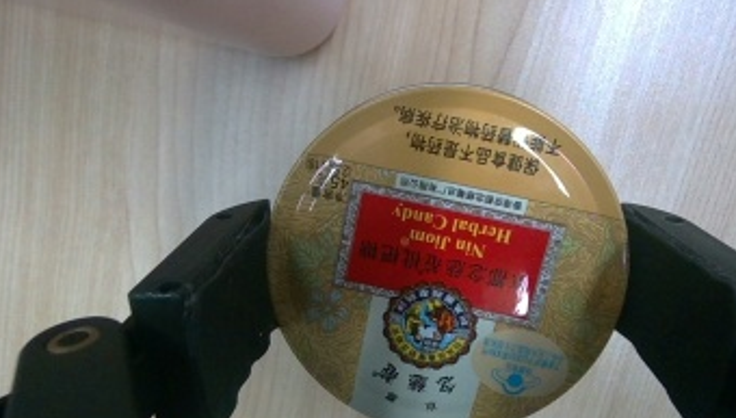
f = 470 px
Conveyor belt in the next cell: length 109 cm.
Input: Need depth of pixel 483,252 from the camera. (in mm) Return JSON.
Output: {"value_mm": 84}
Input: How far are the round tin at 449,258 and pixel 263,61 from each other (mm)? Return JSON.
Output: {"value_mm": 128}
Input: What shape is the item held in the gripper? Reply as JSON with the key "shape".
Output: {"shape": "round"}
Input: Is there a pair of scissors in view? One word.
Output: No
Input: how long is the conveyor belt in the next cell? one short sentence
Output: The conveyor belt is 109 cm long.
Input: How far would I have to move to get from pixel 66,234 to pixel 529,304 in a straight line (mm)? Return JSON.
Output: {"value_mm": 204}
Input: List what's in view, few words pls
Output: Candy tin, black gripper fingers, wood-grain surface, pinkish object at top
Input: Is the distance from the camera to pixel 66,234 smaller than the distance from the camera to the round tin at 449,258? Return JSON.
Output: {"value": false}
